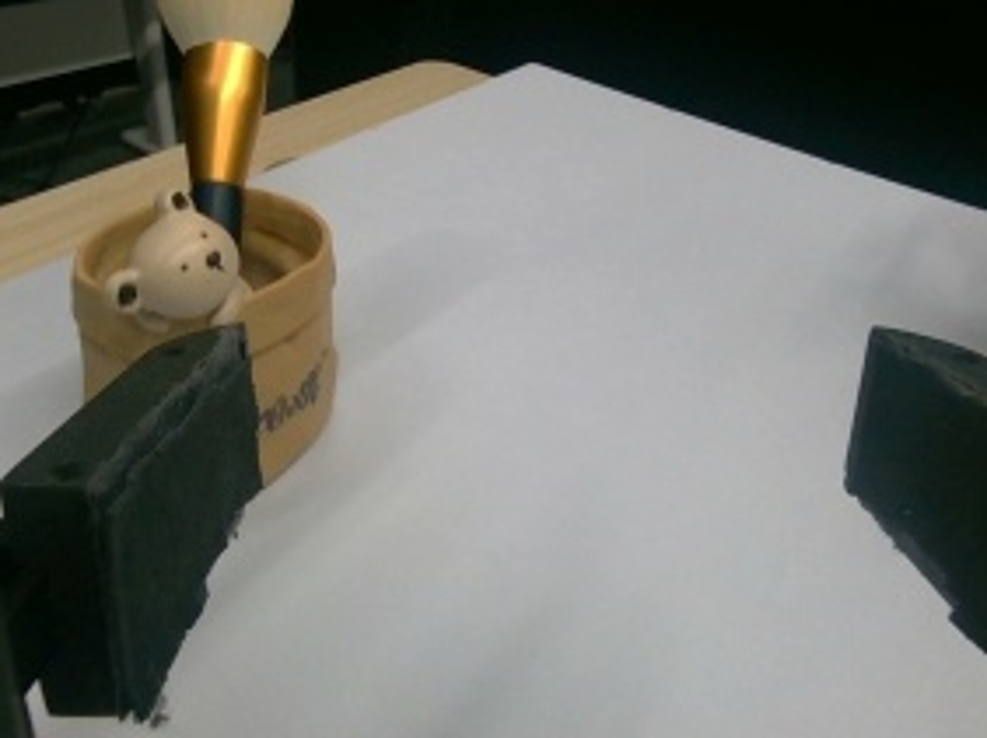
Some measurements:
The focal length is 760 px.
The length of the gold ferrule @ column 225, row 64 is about 46 mm.
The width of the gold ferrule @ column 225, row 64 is 23 mm.
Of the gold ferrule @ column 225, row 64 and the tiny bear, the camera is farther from the gold ferrule.
